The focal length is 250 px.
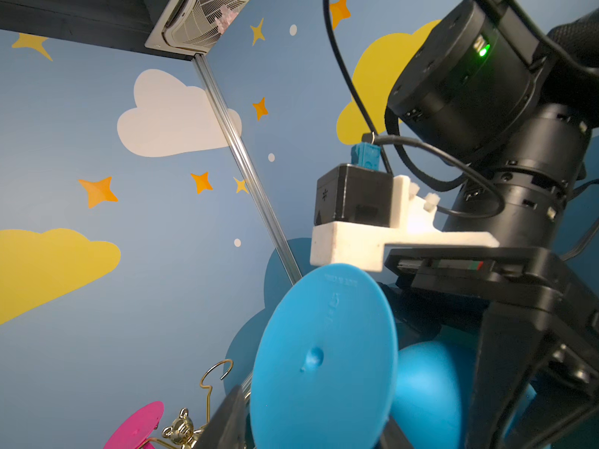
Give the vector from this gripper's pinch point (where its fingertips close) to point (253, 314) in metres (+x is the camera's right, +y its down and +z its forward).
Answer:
(-0.143, 0.207, 0.682)

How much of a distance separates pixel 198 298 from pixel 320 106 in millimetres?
580

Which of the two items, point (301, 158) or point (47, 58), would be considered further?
point (301, 158)

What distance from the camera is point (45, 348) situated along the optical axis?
411mm

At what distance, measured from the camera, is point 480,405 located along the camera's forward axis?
0.092m

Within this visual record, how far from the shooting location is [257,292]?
2.633 feet

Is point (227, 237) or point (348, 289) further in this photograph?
point (227, 237)

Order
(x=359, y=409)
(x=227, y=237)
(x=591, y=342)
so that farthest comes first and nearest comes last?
1. (x=227, y=237)
2. (x=591, y=342)
3. (x=359, y=409)

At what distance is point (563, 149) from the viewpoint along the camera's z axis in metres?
0.145

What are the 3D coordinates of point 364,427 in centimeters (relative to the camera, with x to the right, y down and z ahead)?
(1.6, 4.8, 6.0)

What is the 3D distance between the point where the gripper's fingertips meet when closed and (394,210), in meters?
0.085

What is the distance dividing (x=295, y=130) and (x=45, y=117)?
549mm

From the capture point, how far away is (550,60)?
0.475 ft

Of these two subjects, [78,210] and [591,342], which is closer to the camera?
[591,342]

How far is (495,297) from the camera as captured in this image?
4.26 inches

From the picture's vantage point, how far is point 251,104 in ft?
2.683

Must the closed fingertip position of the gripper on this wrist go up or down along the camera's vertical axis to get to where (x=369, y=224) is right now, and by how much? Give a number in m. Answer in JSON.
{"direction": "up", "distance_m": 0.059}

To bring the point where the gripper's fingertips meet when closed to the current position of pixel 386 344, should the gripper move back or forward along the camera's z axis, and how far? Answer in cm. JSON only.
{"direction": "back", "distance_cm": 2.2}

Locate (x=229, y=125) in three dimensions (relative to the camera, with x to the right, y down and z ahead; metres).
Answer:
(-0.232, -0.297, 0.860)

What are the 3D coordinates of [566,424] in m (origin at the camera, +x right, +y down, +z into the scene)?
(0.106, 0.074, 0.093)

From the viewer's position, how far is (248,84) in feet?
2.633

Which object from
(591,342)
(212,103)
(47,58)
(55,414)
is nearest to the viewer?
(591,342)

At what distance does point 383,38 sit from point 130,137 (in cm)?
61.9

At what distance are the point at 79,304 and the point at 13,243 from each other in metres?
0.135

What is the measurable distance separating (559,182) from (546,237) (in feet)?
0.097

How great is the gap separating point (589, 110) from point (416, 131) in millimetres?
89

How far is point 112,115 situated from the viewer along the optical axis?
601 mm
